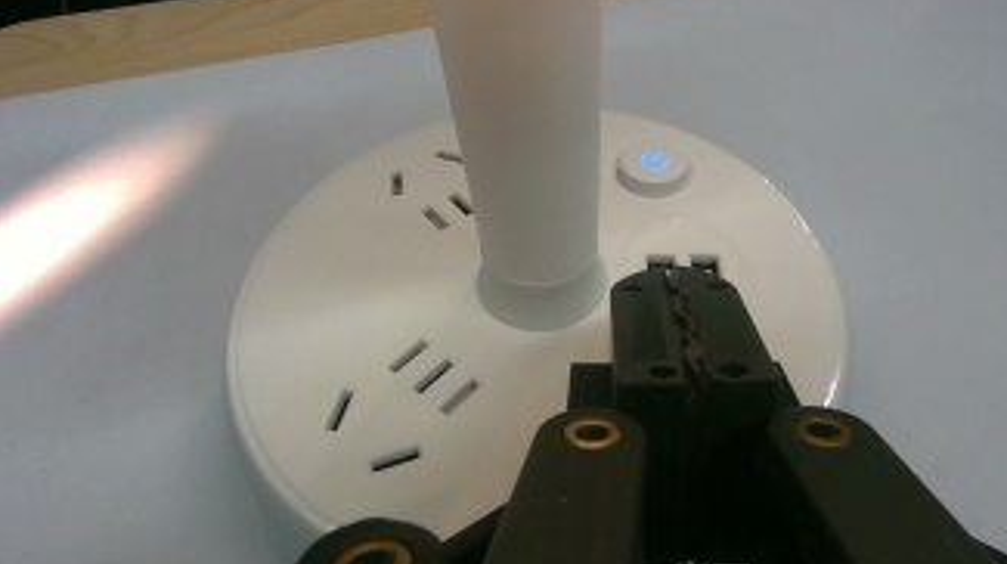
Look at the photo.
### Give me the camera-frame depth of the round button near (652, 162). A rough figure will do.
15 centimeters

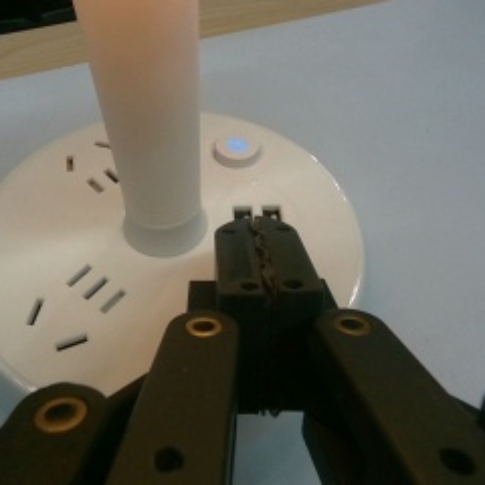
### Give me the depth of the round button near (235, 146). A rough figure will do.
15 centimeters

